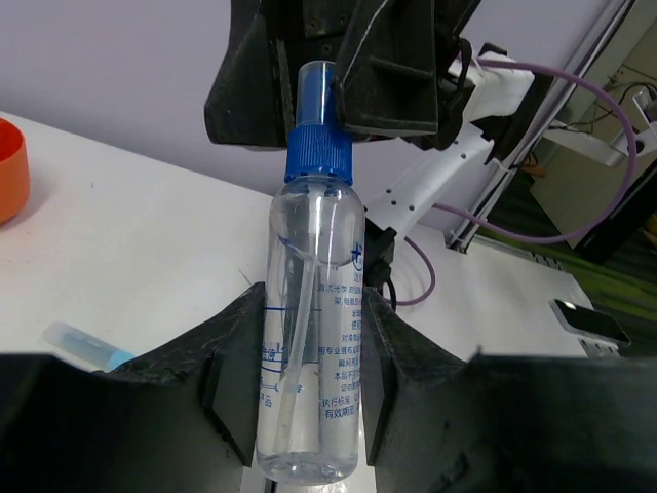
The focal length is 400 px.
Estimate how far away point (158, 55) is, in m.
0.647
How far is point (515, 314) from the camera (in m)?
0.714
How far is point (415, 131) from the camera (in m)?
0.169
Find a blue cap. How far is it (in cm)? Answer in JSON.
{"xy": [318, 146], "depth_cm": 13.2}
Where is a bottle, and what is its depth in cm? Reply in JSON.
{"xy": [306, 446], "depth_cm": 11.5}
